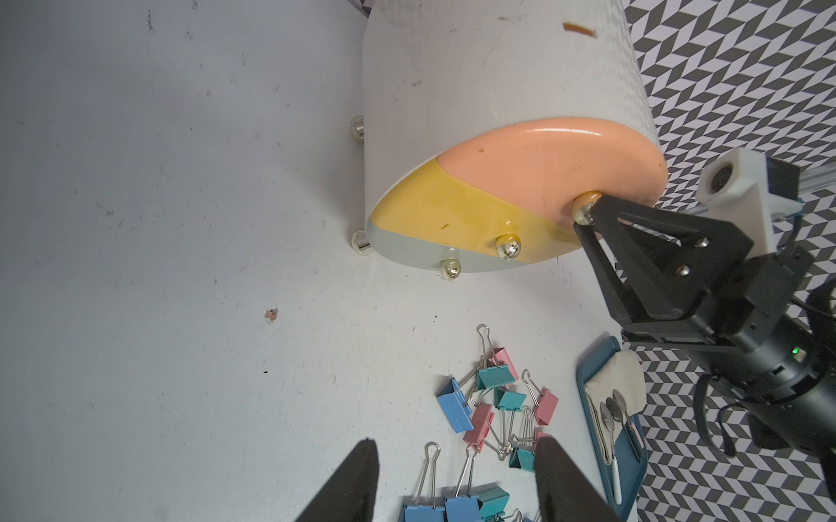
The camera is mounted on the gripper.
- Would the gripper's fingertips pass the pink clip at x=483, y=417 on a forward move of 0.09m?
A: No B: Yes
- A: No
- For the blue clip at x=451, y=397 to reach the location of the pink clip at x=483, y=417, what distances along the camera's left/right, up/down and forward/back are needed?
A: right: 0.042m / up: 0.037m / forward: 0.036m B: right: 0.042m / down: 0.037m / forward: 0.036m C: left: 0.042m / up: 0.037m / forward: 0.036m D: left: 0.042m / down: 0.037m / forward: 0.036m
- B: right: 0.042m / down: 0.037m / forward: 0.036m
